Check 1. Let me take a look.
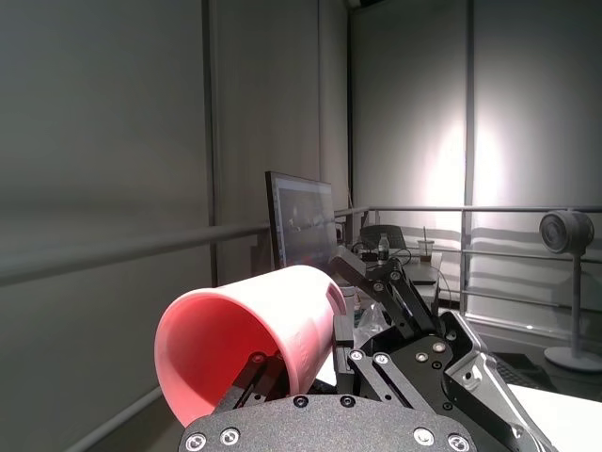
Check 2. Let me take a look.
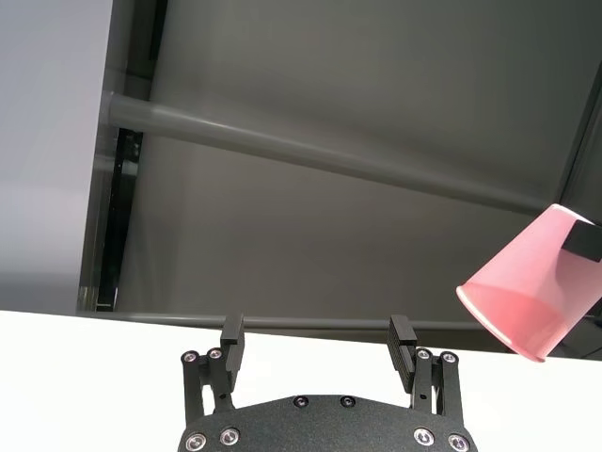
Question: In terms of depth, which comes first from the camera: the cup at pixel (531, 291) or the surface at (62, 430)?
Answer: the cup at pixel (531, 291)

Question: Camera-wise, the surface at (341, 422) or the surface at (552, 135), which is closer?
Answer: the surface at (341, 422)

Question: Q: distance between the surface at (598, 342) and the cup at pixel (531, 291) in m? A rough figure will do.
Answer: 1.1 m

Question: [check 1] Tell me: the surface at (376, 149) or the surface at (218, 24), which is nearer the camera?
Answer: the surface at (218, 24)

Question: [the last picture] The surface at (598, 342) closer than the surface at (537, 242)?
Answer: no

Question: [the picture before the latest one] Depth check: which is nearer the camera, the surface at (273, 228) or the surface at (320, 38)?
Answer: the surface at (273, 228)

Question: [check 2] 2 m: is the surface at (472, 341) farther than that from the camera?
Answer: no

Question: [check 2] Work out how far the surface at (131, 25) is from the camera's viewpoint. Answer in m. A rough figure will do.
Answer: 0.7 m

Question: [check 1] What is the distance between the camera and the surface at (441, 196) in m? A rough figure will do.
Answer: 2.9 m

